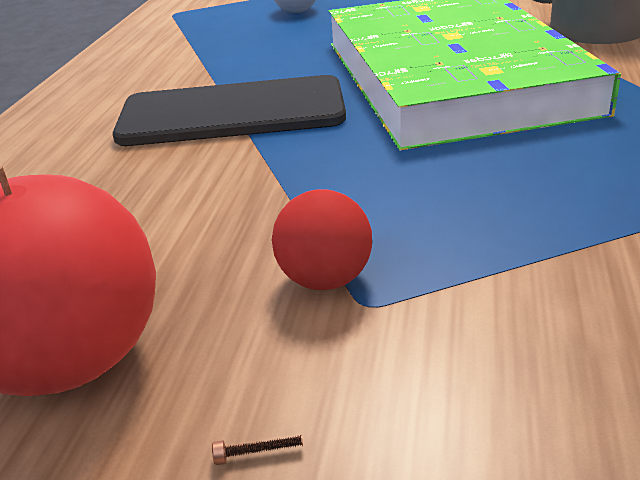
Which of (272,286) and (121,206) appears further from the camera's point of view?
(272,286)

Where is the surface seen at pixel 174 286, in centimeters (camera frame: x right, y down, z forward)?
(-6.6, 2.1, 32.5)

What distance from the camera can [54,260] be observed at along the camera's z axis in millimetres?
233

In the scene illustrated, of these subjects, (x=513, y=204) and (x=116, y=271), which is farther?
(x=513, y=204)

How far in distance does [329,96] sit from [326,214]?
0.652 ft

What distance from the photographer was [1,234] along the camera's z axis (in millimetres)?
232

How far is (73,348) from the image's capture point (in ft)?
0.79

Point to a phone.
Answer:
[230, 110]

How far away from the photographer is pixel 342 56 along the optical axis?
0.55 meters

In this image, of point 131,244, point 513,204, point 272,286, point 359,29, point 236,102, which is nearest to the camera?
point 131,244

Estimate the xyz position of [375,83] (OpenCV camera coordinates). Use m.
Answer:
(0.035, -0.098, 0.453)

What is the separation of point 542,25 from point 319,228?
0.965 ft

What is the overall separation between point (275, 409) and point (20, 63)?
2.66 m

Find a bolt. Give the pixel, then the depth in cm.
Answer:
(241, 449), 23.9 cm

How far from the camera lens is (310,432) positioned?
0.816 ft

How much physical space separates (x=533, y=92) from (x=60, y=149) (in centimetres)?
29.0

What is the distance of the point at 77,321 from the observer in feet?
0.78

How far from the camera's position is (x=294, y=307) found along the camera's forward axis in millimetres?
306

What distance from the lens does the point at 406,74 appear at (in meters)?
0.44
